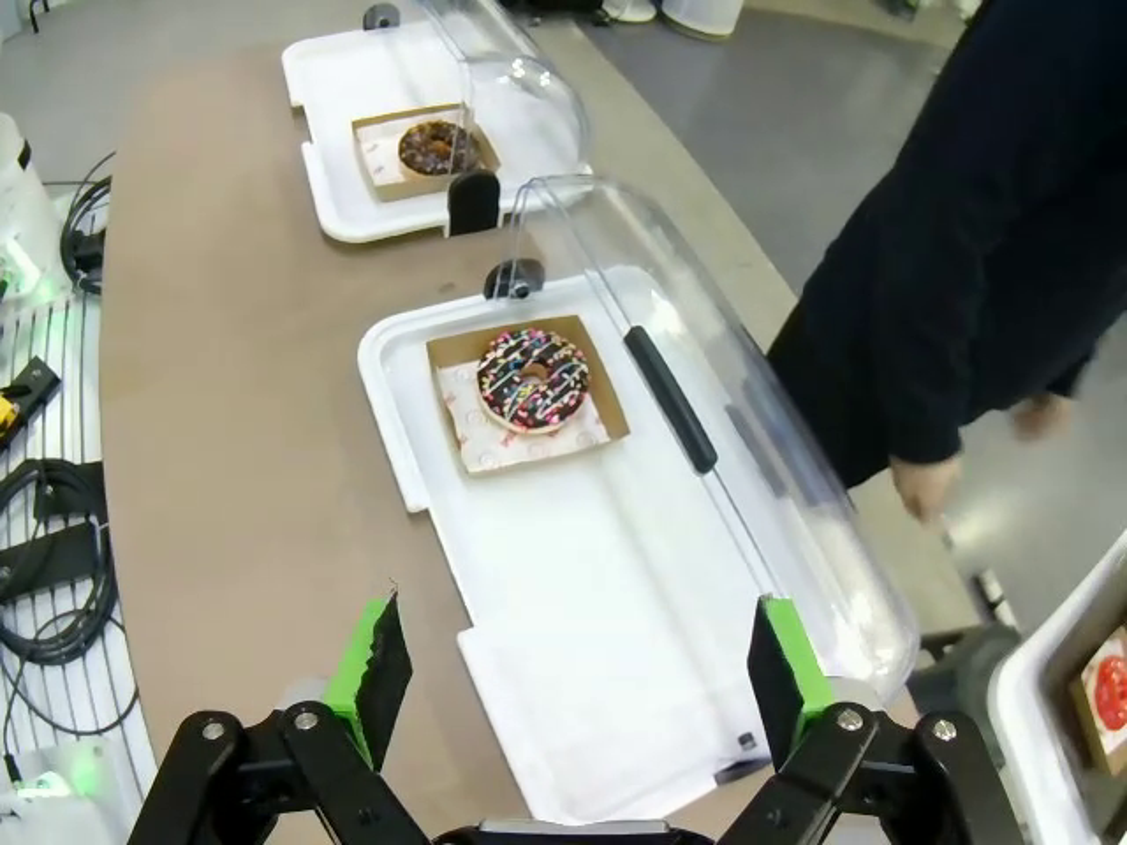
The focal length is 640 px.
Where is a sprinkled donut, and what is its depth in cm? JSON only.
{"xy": [534, 374], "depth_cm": 52.9}
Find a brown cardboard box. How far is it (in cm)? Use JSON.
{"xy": [455, 351], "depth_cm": 54.1}
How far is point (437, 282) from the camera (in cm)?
60.3
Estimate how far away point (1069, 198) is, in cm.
34.0
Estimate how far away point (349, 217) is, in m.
0.609
